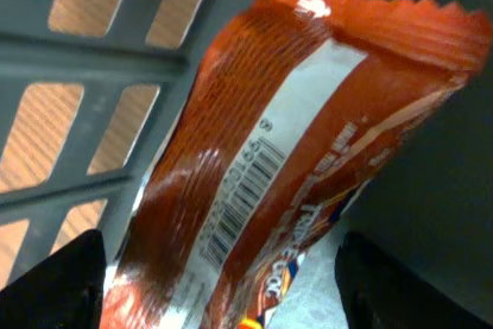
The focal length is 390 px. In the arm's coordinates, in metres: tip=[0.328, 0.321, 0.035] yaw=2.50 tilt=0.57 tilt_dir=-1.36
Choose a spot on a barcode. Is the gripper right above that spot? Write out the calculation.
Barcode: pixel (263, 166)
Where the gripper would land: (216, 252)
Offset right in the image ≈ 0.013 m
Offset up in the image ≈ 0.025 m
Image right, in the arm's axes = (cos(yaw), sin(yaw)) = (cos(2.50), sin(2.50)) = (-0.801, 0.598)
Image up, in the arm's axes = (-sin(yaw), cos(yaw)) = (-0.598, -0.801)
Move = offset right × image right + offset up × image up = 0.013 × (-0.801, 0.598) + 0.025 × (-0.598, -0.801) = (-0.025, -0.012) m
Target = tip + move = (0.328, 0.321) + (-0.025, -0.012) = (0.303, 0.309) m
Length of the move = √((-0.025)² + (-0.012)²) = 0.028 m
Lined up (within 0.02 m)? 0.028 ≥ 0.02, so no
